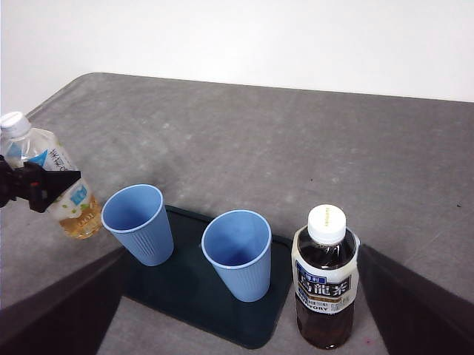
How far is the tray @ (185, 296) from the end of the gripper fingers in inches? Round it. Digits only.

15

